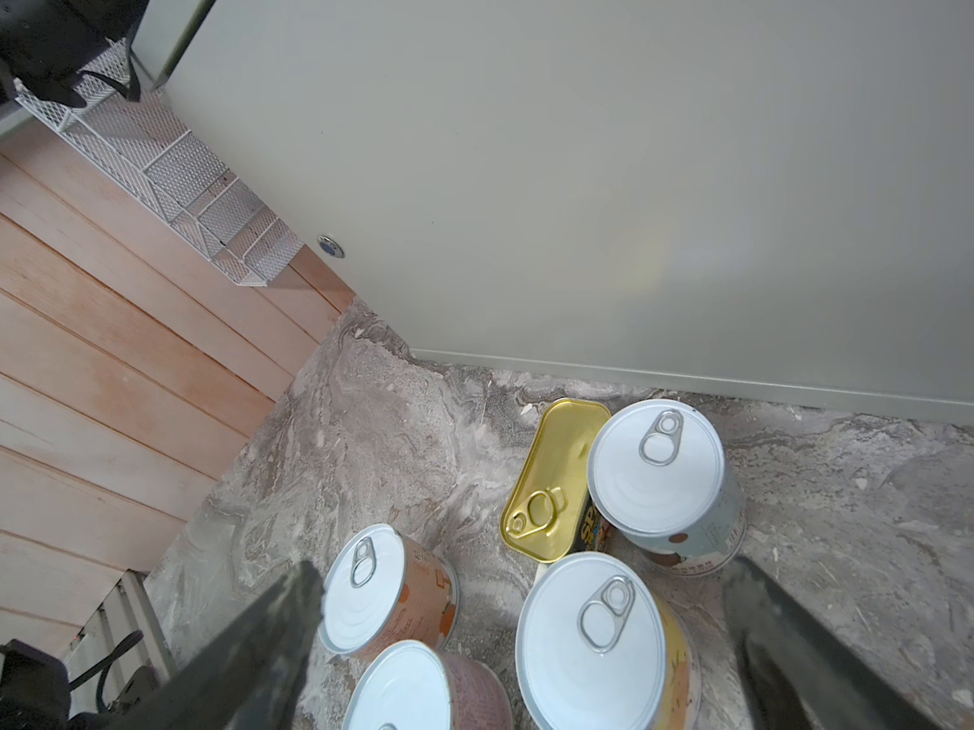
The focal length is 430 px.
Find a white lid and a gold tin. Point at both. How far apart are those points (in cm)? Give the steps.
White lid: pixel (583, 688), depth ≈ 19.2 cm
Gold tin: pixel (554, 522), depth ≈ 26.0 cm
Difference in the image plane ≈ 4.2 cm
Depth difference = 26.0 - 19.2 = 6.8 cm
Straight-line distance = √(difference in the image plane² + depth difference²) = √(4.2² + 6.8²) = 8.0 cm
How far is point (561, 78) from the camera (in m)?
0.18
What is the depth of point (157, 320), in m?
0.62
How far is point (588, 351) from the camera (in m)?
0.34
